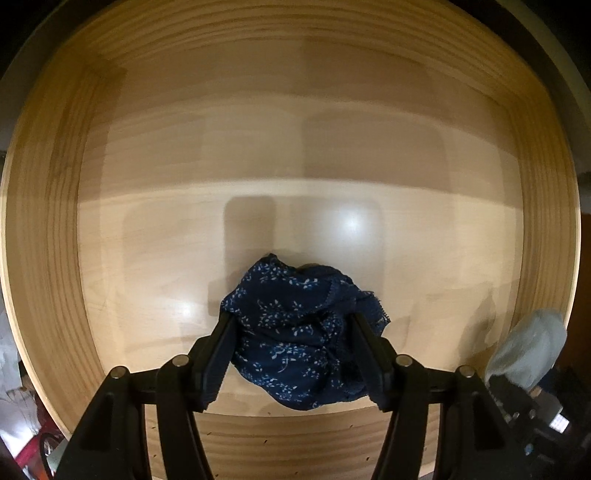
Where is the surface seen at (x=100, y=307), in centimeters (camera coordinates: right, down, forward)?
(-13.2, 3.7, 11.2)

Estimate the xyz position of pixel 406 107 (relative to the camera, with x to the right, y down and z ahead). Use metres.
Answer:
(0.074, -0.095, 0.111)

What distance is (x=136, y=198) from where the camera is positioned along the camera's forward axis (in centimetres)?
10.7

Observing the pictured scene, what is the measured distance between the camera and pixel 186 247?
113 millimetres

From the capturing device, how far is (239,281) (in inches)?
4.63

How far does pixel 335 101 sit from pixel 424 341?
16.6 cm

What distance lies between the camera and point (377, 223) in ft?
0.390

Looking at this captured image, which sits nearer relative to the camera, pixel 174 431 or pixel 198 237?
pixel 174 431

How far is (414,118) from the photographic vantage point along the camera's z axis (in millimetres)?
112

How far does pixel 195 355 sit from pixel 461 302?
17.2 centimetres

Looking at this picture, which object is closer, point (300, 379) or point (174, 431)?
point (174, 431)

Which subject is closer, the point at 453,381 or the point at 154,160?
the point at 453,381

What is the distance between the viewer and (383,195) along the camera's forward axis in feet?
0.384

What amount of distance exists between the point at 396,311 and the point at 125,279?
16.8 cm

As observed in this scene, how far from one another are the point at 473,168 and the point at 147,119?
225 millimetres

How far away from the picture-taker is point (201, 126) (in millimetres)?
105

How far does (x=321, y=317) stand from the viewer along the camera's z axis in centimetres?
10.4

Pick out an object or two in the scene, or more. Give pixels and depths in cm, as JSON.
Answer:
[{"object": "open wooden drawer", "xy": [258, 155], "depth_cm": 11.0}]
